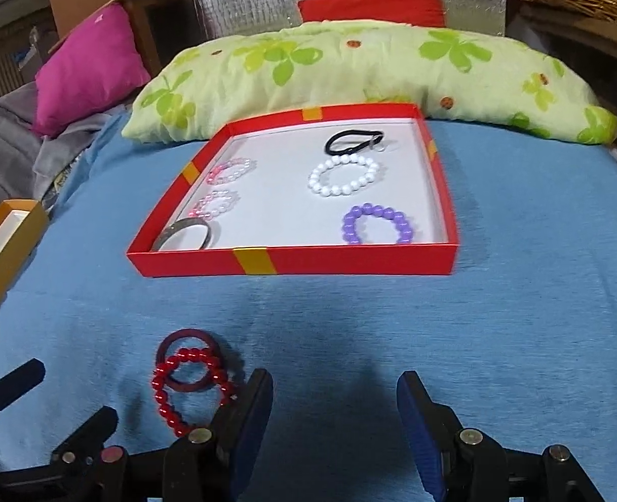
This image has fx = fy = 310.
The spot at (433, 244) has a depth from the camera of 18.2 centimetres.
In camera coordinates, the spot at (204, 477) has a depth of 6.1 centimetres.
The range from the camera to the spot at (216, 451) is 6.9 centimetres.
From where the picture was taken, the spot at (130, 75) is about 63.6 centimetres away.
Measured from the camera, the spot at (544, 373) is 13.5 centimetres away.
Depth comparison of the spot at (91, 169) and the spot at (421, 493): the farther is the spot at (91, 169).
